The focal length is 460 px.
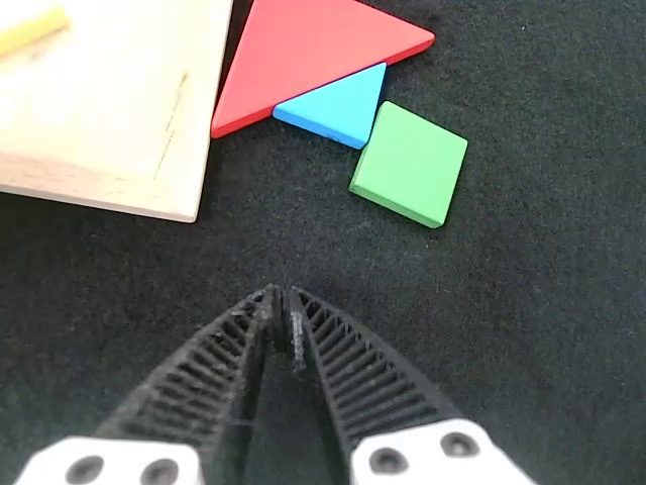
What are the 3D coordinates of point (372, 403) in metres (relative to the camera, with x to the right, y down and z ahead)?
(0.011, 0.032, 0.087)

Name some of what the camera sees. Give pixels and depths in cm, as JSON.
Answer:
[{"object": "small blue triangle", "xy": [338, 106], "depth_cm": 16.5}, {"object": "green square", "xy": [409, 165], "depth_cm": 16.4}, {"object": "red triangle", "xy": [314, 52], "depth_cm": 16.8}]

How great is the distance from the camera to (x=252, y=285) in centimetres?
14.9

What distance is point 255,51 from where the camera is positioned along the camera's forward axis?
0.162m

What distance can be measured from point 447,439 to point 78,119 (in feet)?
0.446

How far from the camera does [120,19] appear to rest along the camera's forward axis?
6.02 inches

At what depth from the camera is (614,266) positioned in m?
0.185

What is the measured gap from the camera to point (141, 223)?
0.144 meters

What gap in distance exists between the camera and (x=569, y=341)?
173mm

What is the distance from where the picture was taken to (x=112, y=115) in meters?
0.145

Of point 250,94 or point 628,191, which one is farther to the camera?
point 628,191

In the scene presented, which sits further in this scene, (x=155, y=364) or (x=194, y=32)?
(x=194, y=32)

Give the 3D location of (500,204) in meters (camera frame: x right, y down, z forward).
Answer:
(0.070, -0.012, 0.177)

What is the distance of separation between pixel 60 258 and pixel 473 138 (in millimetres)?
151

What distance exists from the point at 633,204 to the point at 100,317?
0.208 meters

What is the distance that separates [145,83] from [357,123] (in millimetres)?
73

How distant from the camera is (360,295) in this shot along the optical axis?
0.515ft

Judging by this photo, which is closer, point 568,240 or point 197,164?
point 197,164
